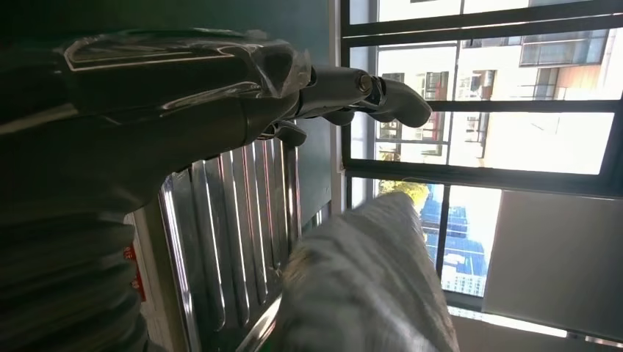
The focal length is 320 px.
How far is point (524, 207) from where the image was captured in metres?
1.45

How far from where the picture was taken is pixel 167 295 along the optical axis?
0.848 feet

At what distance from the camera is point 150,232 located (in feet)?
0.80
